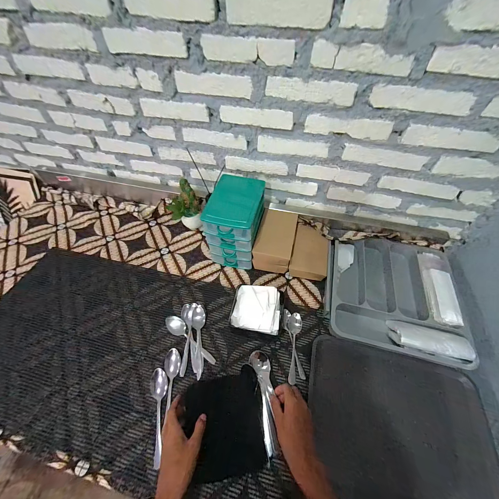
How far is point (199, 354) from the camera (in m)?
0.546
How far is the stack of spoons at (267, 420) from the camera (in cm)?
48.5
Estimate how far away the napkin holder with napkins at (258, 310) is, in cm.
57.3
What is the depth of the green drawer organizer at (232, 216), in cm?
67.5
